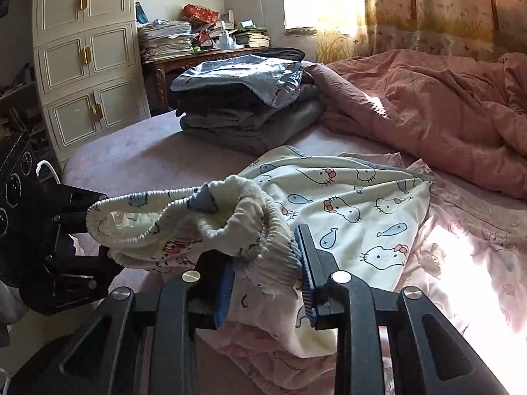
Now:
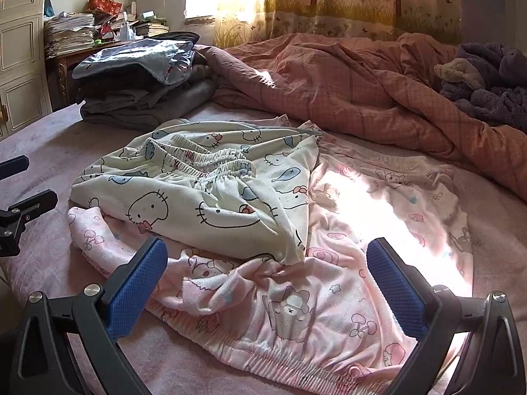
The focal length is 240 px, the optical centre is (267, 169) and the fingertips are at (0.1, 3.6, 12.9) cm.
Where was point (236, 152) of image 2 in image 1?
[348, 194]
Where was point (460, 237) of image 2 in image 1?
out of view
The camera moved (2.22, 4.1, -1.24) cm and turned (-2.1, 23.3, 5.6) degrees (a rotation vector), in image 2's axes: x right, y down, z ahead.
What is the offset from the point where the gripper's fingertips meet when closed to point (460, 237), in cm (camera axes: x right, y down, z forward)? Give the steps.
In image 1: out of view, so can't triangulate
Estimated depth ≈ 18.2 cm
Right of the camera ≈ 20.2 cm
Down from the camera ≈ 7.2 cm
Offset = (right, down, depth) - fingertips = (20.2, 7.2, 18.2) - (0.1, 3.6, 12.9) = (20.1, 3.6, 5.3) cm
Between the fingers? no
